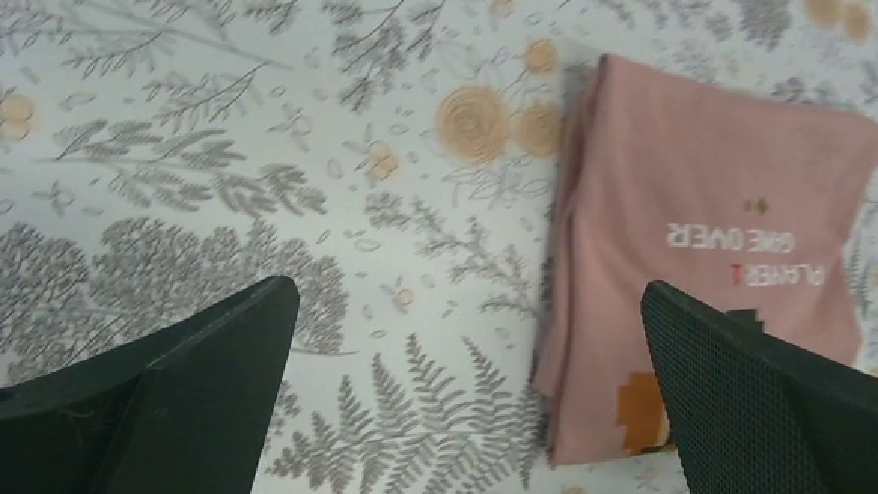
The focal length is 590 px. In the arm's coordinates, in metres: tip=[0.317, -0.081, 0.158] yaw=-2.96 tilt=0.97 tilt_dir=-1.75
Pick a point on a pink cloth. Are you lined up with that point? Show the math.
Pink cloth: pixel (717, 193)
Going straight down, the gripper lands at: (330, 261)
Error right in the picture ≈ 0.209 m
Error up in the picture ≈ 0.035 m
Picture right, in the arm's axes = (cos(yaw), sin(yaw)) = (cos(-2.96), sin(-2.96)) = (-0.984, -0.181)
Picture up, in the arm's axes = (-sin(yaw), cos(yaw)) = (0.181, -0.984)
Move = error right · picture right + error up · picture up = 0.209 · (-0.984, -0.181) + 0.035 · (0.181, -0.984) = (-0.199, -0.072) m
Goal = tip + move = (0.317, -0.081) + (-0.199, -0.072) = (0.118, -0.153) m
Length of the move = √((-0.199)² + (-0.072)²) = 0.212 m
Lined up (within 0.02 m)? 0.212 ≥ 0.02, so no
